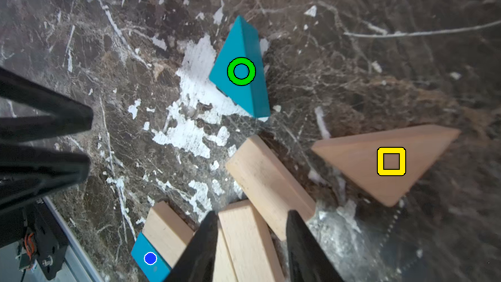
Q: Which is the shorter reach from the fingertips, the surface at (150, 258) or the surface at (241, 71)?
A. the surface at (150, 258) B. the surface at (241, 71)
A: B
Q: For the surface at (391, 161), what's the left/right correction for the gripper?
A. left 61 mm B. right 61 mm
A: B
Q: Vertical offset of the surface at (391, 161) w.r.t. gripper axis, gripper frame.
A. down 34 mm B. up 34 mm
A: B
